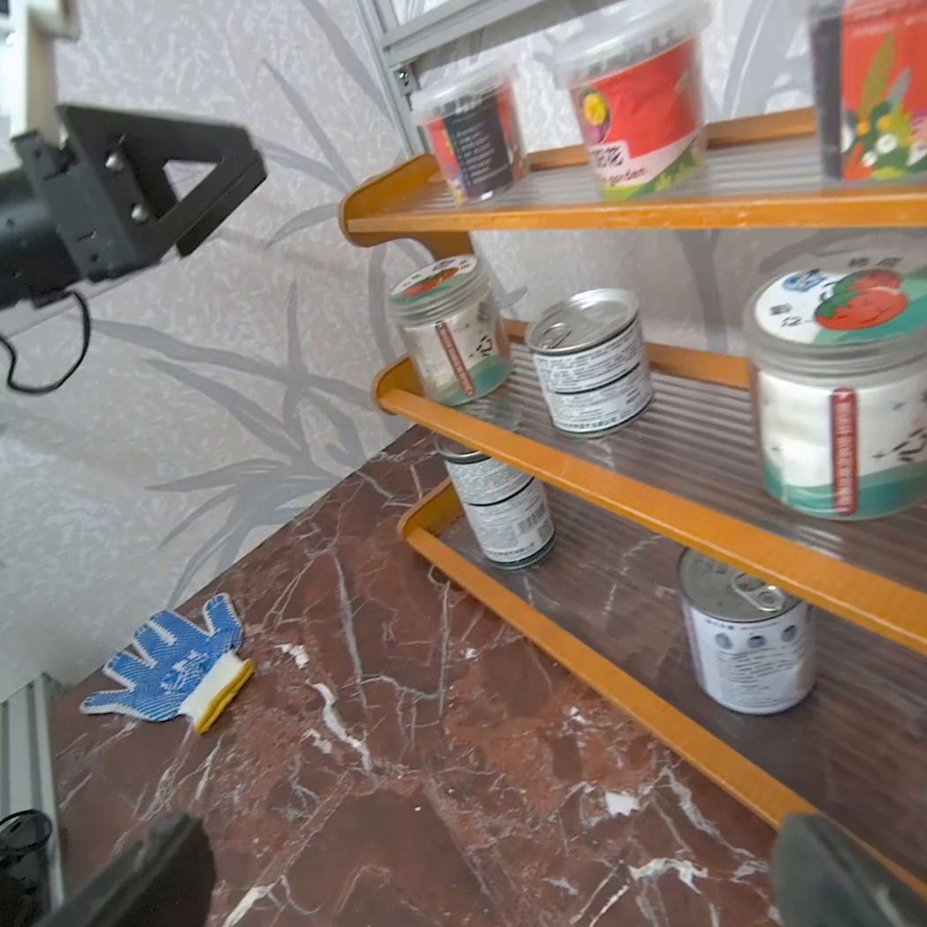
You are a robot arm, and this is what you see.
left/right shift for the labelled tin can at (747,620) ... Right: 13.7 centimetres
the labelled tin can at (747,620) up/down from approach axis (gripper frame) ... Down: 11.2 centimetres
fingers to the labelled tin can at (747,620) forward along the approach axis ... 19.9 centimetres
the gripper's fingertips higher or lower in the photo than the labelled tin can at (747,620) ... Lower
